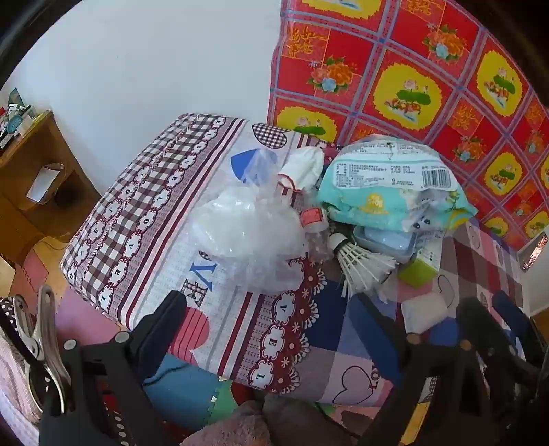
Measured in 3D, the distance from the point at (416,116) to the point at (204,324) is 432 millimeters.
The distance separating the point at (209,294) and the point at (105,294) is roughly 134 millimeters.
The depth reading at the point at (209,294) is 214 millimeters.
